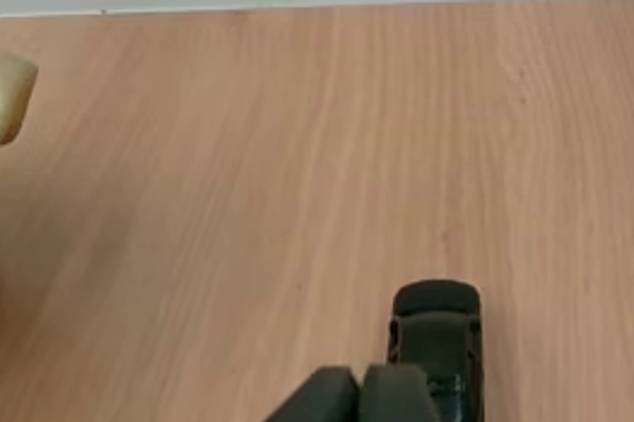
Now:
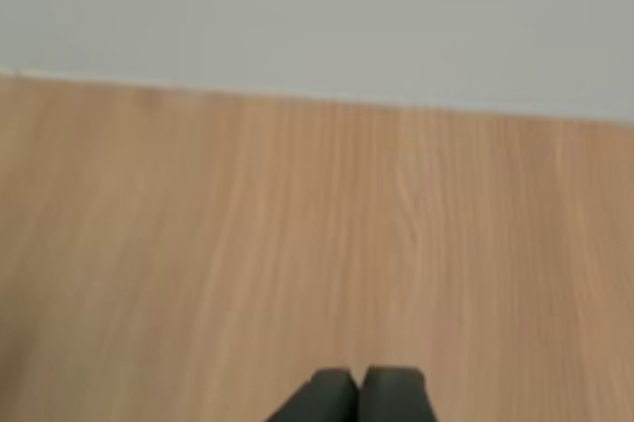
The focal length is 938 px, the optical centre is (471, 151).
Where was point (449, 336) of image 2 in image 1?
[574, 181]
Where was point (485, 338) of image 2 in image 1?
[614, 180]
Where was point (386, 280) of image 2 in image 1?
[498, 140]
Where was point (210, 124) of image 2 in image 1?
[300, 33]
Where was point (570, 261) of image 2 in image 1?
out of view
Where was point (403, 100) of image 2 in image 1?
out of view
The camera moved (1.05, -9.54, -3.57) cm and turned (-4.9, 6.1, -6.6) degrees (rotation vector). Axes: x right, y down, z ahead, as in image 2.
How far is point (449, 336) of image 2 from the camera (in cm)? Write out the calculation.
In image 1: (574, 181)
Lens distortion: small
Without the rotation = (574, 181) rotated by (4.9, -6.1, 6.6) degrees = (474, 107)
Disparity in y = 107 − 336 = -229 px
Pixels from centre = 107 − 151 = -44 px
Depth = (focal length × move down − pixels from centre × move ahead) / disparity = (938 × (-9.54) − (-44) × (-3.57)) / (-229) = (-8948.52 − 157.08) / (-229) = -9105.6 / (-229) = 39.8 cm
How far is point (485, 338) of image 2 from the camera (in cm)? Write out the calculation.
In image 1: (614, 180)
Lens distortion: small
Without the rotation = (614, 180) rotated by (4.9, -6.1, 6.6) degrees = (514, 110)
Disparity in y = 110 − 338 = -228 px
Pixels from centre = 110 − 151 = -41 px
Depth = (focal length × move down − pixels from centre × move ahead) / disparity = (938 × (-9.54) − (-41) × (-3.57)) / (-228) = (-8948.52 − 146.37) / (-228) = -9094.89 / (-228) = 39.9 cm
